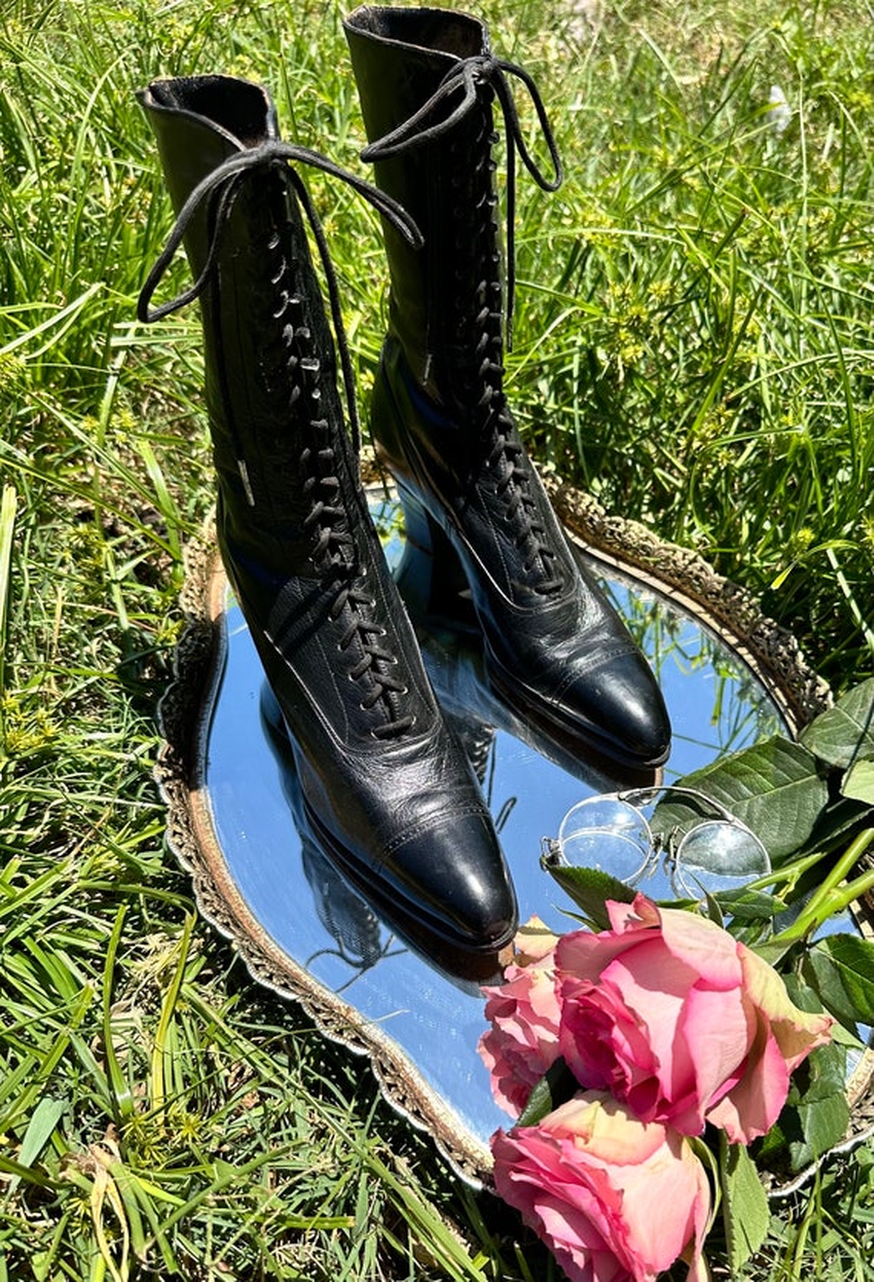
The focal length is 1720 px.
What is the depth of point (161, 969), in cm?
76.7
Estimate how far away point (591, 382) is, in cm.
99.0
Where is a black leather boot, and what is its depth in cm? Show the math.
Position in the image: (316, 517)
Edges: (193, 82), (451, 940)
Apparent size = sqrt((451 - 193)^2 + (940 - 82)^2) = 896 px
Real size: about 38.4 cm
Depth = focal length * real size / apparent size = 1720 * 38.4 / 896 = 73.7 cm
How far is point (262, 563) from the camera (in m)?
0.76
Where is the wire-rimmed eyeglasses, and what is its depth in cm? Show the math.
Position in the image: (661, 844)
Edges: (545, 838), (768, 859)
Apparent size = sqrt((768 - 545)^2 + (859 - 838)^2) = 224 px
Real size: about 9.9 cm
Depth = focal length * real size / apparent size = 1720 * 9.9 / 224 = 76.0 cm
